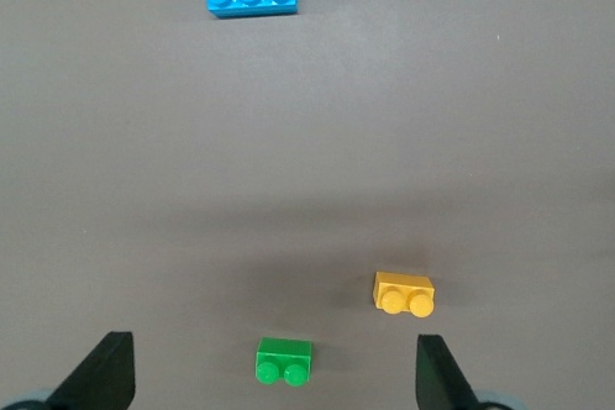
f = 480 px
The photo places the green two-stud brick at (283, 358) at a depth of 55.1 cm.
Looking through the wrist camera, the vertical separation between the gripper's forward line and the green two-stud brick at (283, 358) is 19.6 cm down.
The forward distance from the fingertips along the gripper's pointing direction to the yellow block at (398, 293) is 35.3 cm.
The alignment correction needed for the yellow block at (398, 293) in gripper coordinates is 10.9 cm right and 11.2 cm down.
